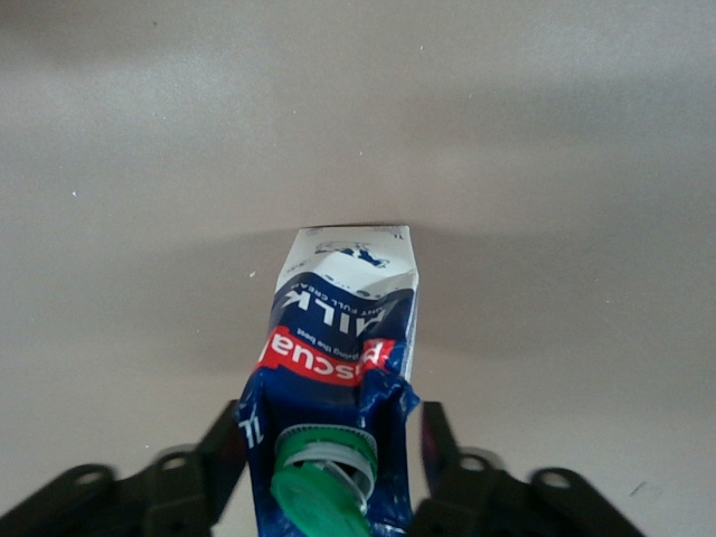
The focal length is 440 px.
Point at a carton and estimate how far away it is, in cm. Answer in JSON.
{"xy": [340, 336], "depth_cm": 16.2}
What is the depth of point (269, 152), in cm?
28.0
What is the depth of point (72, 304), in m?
0.327
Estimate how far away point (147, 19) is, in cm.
25.2
